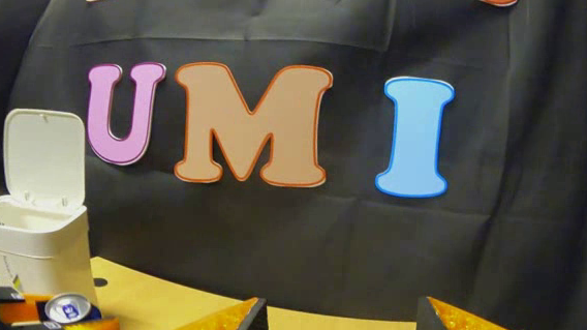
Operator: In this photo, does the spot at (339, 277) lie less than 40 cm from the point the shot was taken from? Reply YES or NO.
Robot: NO
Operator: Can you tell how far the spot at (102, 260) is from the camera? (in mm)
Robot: 881 mm from the camera.
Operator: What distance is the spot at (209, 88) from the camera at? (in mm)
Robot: The camera is 758 mm from the spot at (209, 88).
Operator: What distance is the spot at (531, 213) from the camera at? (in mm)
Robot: It's about 644 mm away.
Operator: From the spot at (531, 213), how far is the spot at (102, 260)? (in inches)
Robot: Somewhere around 47 in.
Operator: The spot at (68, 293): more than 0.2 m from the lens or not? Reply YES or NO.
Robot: YES
